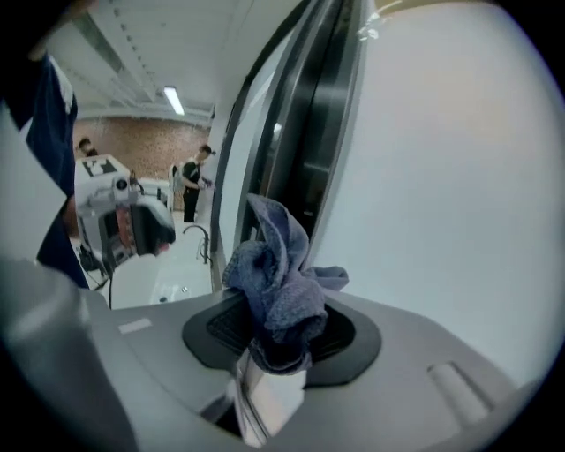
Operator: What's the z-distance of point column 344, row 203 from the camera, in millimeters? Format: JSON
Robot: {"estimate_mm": 140}
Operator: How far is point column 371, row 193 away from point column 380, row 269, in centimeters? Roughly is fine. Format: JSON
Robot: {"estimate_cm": 7}
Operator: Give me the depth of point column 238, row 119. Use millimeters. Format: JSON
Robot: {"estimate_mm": 1466}
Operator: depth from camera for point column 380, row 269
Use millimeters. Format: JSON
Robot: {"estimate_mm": 102}
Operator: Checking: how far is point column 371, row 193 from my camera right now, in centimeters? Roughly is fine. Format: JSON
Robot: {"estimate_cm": 12}
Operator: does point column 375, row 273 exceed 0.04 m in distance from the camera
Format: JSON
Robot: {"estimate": true}
